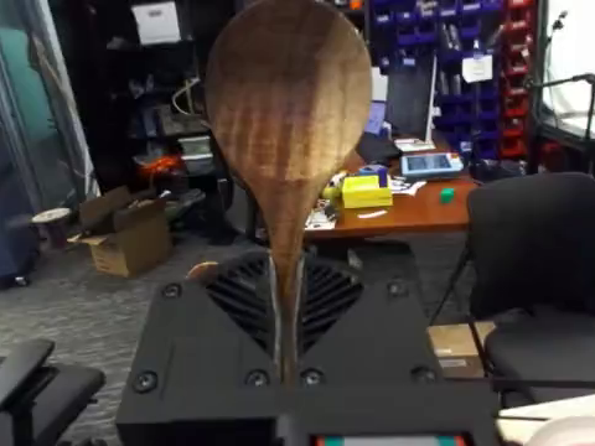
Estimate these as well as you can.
[request] Identify the one closer to the camera: the surface at (567, 202) or the surface at (221, 207).
[reply] The surface at (567, 202)
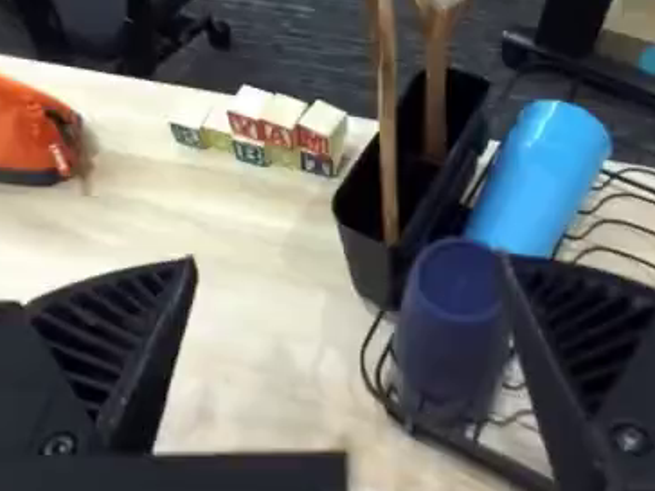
[request] Identify the one closer to the camera: the surface at (231, 146) or the black holder at (367, 259).
[reply] The black holder at (367, 259)
